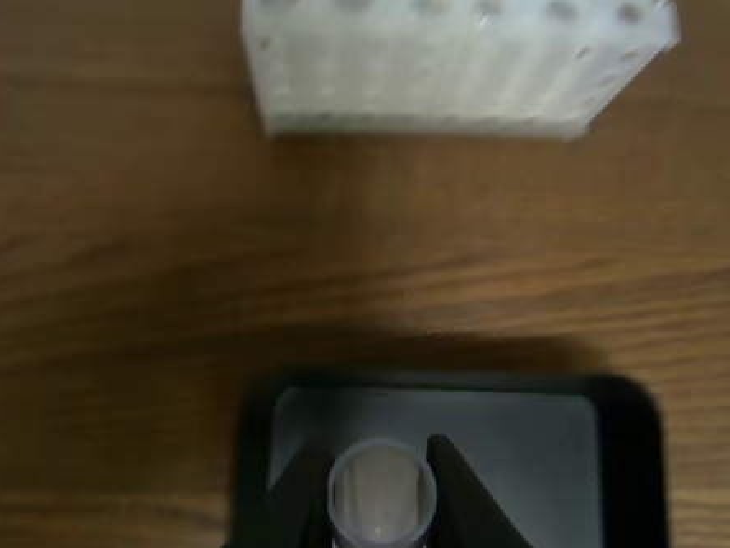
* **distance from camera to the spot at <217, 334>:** 26.8 cm
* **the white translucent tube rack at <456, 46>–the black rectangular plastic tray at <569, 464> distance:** 20.6 cm
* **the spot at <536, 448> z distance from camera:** 26.6 cm
